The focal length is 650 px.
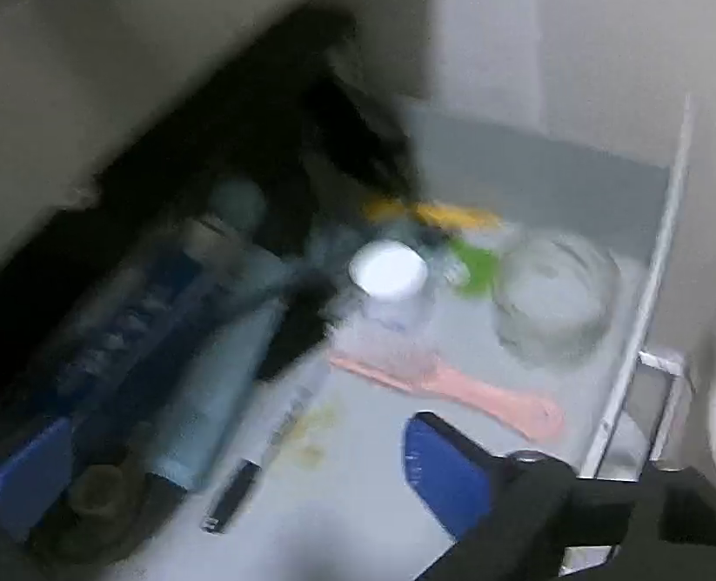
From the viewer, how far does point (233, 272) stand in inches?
17.27

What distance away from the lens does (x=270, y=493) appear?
0.384 metres

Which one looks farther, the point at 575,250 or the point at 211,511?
the point at 575,250

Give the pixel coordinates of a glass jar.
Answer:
(552,296)

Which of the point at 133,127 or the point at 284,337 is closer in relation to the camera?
the point at 133,127

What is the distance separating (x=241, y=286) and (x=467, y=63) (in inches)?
9.22

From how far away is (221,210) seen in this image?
0.449 meters

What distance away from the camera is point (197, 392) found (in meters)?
0.391

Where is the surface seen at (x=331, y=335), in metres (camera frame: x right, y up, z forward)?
(-0.017, -0.030, 0.433)

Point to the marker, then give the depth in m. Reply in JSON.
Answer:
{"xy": [270, 448], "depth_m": 0.402}

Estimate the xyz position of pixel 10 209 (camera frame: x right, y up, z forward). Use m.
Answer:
(-0.109, 0.026, 0.183)

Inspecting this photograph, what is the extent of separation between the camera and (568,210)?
45.3 centimetres

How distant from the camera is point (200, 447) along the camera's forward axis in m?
0.379

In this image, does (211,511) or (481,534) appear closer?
(481,534)

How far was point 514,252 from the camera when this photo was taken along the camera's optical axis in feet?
1.407

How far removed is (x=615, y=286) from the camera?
15.97 inches

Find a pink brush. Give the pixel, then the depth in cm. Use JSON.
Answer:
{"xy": [448, 383], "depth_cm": 40.8}

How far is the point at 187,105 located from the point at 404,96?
187 millimetres

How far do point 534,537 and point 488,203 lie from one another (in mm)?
432

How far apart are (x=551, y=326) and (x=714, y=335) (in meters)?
0.169
